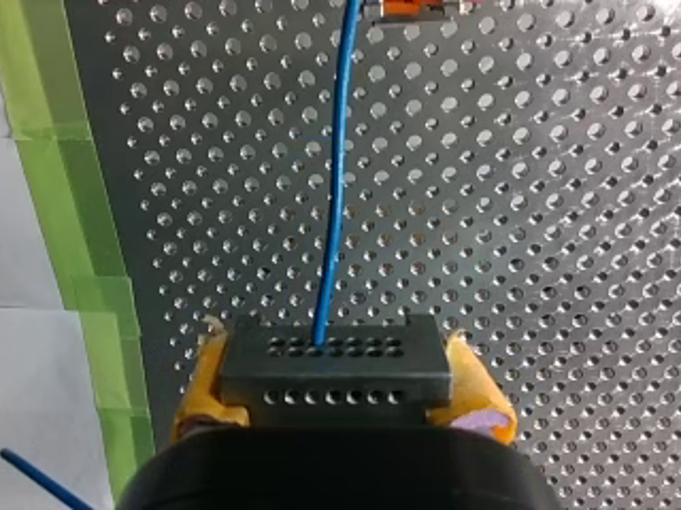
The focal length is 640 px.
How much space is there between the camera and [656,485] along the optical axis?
0.459m

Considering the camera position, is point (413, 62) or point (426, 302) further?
point (426, 302)

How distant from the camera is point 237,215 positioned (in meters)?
0.403

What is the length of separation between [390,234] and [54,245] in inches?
8.74

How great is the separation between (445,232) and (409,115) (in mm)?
76

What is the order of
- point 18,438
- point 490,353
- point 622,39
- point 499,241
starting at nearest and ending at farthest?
point 622,39 → point 499,241 → point 490,353 → point 18,438

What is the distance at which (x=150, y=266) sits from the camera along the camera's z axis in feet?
1.386

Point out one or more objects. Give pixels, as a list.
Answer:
- dark connector (335, 368)
- blue cable (335, 213)

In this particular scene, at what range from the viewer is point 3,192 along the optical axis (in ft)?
1.347

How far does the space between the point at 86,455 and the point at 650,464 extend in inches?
16.45

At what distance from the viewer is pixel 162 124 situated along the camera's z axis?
0.384 metres

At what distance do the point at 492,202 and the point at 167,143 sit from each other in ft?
0.655

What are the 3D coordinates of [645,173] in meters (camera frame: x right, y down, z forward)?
(0.174, -0.047, 0.374)

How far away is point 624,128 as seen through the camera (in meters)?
0.365

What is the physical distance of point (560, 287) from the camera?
406 millimetres

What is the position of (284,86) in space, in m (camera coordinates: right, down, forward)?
(-0.032, -0.097, 0.370)

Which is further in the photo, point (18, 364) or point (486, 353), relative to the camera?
point (18, 364)

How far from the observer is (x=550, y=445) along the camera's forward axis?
0.453m
